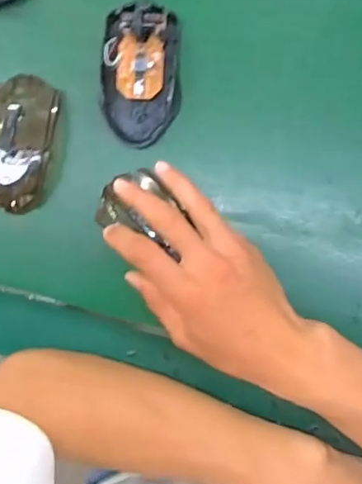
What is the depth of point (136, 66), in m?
0.41
